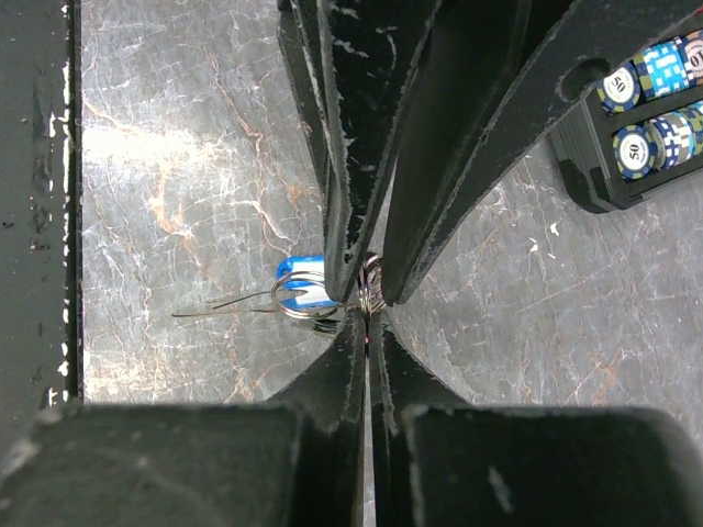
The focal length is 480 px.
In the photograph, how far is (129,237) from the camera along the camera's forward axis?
0.31 m

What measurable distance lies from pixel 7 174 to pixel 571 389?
435 millimetres

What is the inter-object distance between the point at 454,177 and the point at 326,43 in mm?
40

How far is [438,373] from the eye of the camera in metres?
0.36

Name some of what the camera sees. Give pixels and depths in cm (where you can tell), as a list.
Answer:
- blue tag (300, 265): 33.2 cm
- small ring (304, 299)

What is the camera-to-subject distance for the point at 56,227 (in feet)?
1.00

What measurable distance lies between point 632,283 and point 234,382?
0.34 metres

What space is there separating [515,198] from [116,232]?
0.29 meters

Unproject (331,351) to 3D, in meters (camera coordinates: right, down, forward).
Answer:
(-0.004, 0.020, 0.107)

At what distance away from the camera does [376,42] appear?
74mm

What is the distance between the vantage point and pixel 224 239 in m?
0.33

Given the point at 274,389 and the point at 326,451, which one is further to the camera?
the point at 274,389

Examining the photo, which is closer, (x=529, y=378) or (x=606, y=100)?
(x=606, y=100)

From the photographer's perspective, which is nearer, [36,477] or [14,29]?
[36,477]

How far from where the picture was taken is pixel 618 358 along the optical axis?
398mm

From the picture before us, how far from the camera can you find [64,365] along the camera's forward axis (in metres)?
0.30

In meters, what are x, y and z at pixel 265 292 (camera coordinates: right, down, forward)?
(-0.059, 0.020, 0.332)

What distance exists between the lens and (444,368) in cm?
36.2
